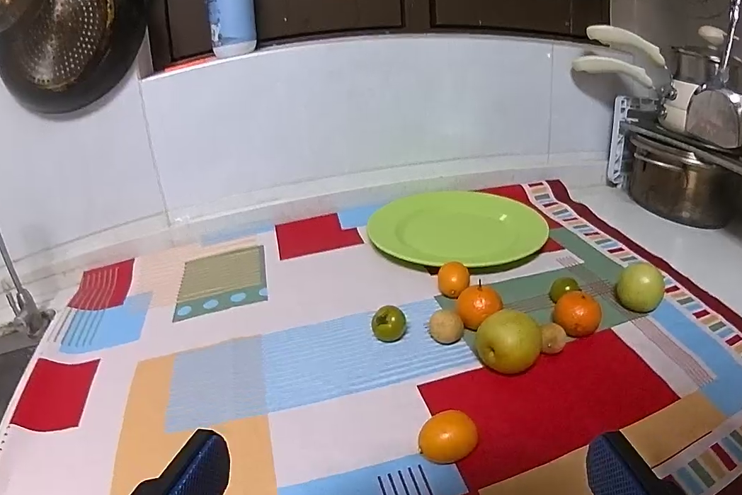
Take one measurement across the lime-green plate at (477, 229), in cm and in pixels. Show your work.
True size ≈ 21.9 cm
Edge pixels: (367, 225), (548, 232)
Size in the image = sqrt((548 - 367)^2 + (232 - 225)^2) = 181 px
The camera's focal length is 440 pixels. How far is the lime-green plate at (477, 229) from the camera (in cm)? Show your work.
Distance from the camera = focal length * true size / size in the image = 440 * 21.9 / 181 = 53.2 cm
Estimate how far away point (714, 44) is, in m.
0.449
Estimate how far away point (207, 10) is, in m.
0.441
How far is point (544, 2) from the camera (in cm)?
56.9
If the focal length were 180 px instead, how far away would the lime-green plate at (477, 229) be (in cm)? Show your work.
Distance from the camera = focal length * true size / size in the image = 180 * 21.9 / 181 = 21.8 cm
